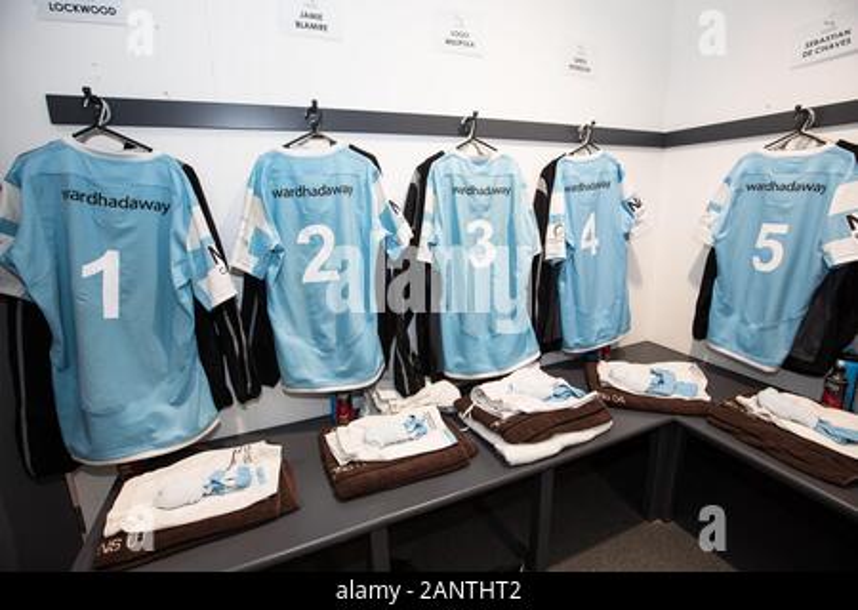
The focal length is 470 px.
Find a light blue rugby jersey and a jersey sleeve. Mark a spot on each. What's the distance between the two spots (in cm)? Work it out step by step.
Light blue rugby jersey: pixel (321, 262), depth ≈ 133.4 cm
Jersey sleeve: pixel (199, 254), depth ≈ 120.3 cm
Offset across the image ≈ 28.3 cm
Depth offset = 133.4 - 120.3 = 13.1 cm
Distance = sqrt(offset across the image^2 + depth offset^2) = sqrt(28.3^2 + 13.1^2) = 31.2 cm
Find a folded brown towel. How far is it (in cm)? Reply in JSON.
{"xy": [195, 530], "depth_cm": 103.5}
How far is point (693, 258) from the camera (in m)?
1.95
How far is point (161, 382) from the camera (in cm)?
120.8
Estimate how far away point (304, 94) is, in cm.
135.9
